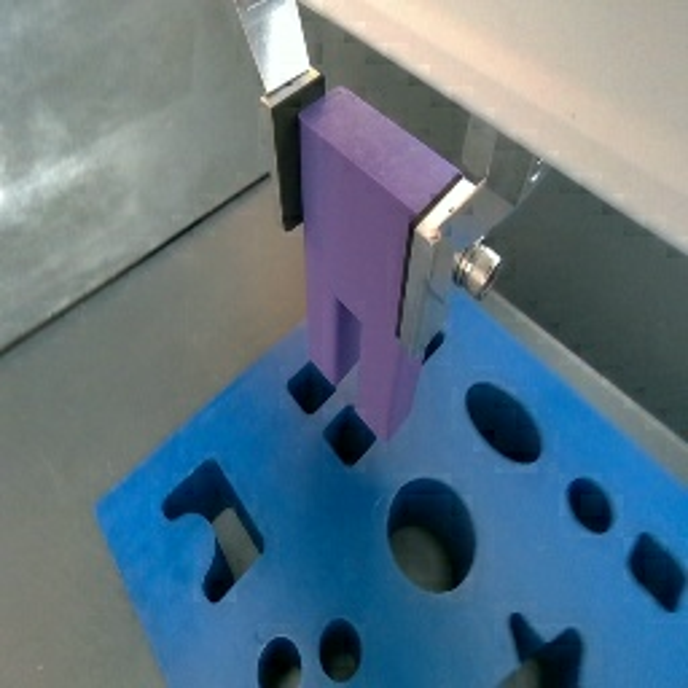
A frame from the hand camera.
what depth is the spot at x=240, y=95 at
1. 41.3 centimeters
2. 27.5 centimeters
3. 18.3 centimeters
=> 1. 41.3 centimeters
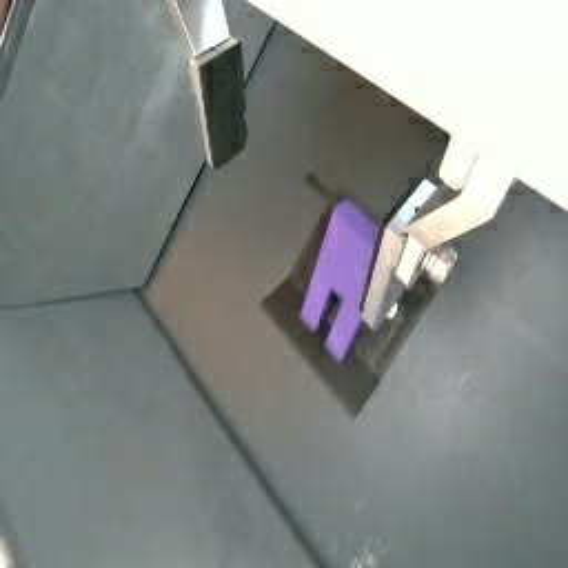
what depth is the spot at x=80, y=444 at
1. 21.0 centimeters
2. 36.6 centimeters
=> 2. 36.6 centimeters
